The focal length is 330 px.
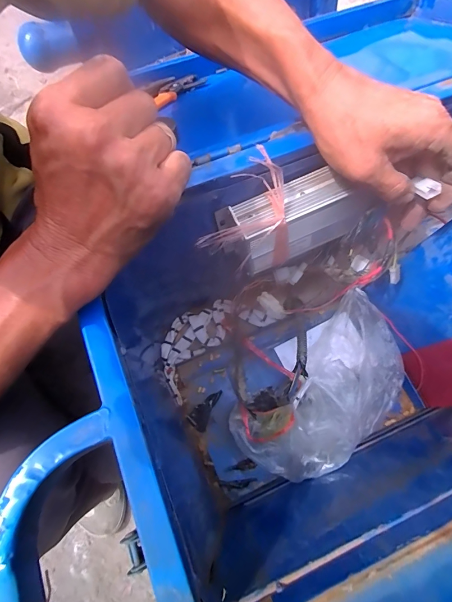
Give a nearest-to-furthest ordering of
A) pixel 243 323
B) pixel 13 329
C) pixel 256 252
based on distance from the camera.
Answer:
pixel 13 329 < pixel 256 252 < pixel 243 323

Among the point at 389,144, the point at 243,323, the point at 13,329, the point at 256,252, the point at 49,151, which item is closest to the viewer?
the point at 49,151

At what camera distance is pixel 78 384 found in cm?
33.4

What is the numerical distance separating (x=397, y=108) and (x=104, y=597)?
0.857 metres

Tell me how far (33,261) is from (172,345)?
11.87 inches

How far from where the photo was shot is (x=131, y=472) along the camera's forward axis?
0.204m

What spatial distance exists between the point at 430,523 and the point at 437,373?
0.258 meters

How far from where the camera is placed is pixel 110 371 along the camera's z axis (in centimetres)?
23.0

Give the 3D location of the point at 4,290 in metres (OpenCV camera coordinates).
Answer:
(-0.140, -0.007, 0.206)

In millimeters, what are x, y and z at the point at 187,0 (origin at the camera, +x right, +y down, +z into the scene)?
(-34, -264, 286)

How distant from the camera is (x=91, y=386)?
334 mm

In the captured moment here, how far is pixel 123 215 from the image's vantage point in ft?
0.646

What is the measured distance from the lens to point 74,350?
1.185 feet

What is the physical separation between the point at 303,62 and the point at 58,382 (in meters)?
0.366

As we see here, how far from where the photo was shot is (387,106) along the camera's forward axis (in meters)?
0.241

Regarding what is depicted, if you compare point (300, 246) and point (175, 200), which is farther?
point (300, 246)

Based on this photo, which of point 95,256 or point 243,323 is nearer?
point 95,256

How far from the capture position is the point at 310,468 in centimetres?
39.0

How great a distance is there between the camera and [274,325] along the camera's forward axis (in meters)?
0.511

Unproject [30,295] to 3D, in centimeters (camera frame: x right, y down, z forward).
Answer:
(-12.6, -0.3, 20.8)

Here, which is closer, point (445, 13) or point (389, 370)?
point (389, 370)

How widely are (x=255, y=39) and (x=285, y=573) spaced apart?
0.401m

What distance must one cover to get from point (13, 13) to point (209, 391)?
116.6 centimetres
